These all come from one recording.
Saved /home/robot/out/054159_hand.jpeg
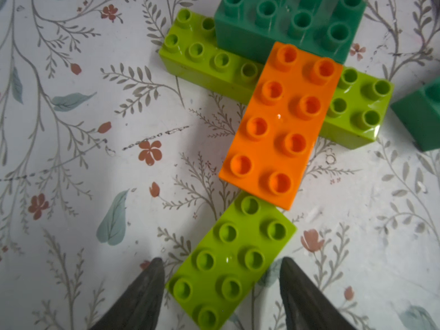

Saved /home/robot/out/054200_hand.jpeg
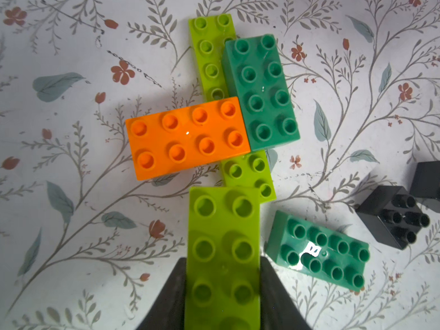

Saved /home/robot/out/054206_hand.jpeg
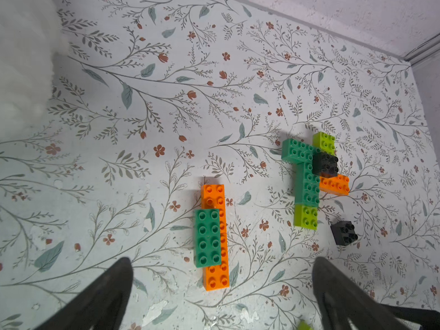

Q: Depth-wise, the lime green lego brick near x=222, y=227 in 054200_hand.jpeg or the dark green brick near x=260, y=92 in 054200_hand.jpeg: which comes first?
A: the lime green lego brick
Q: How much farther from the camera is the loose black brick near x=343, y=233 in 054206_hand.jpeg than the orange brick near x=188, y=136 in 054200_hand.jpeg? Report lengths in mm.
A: 221 millimetres
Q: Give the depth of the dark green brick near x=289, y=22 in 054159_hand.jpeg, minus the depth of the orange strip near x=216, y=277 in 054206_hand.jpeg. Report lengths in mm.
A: -157 millimetres
